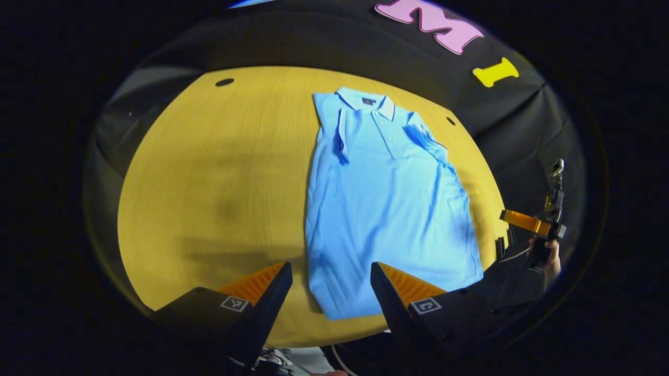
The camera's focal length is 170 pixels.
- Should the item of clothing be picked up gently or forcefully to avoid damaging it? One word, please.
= Gently
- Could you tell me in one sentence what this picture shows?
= A light blue polo shirt lies on a yellowish wooden table in front of two black and orange gripper fingers, with colourful letters on a dark backdrop behind.
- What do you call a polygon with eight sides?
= An octagon
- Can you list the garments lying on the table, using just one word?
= Shirt
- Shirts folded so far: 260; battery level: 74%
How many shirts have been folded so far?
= 260 shirts
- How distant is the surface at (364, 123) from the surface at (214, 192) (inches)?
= 12
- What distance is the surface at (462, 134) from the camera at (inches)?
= 21
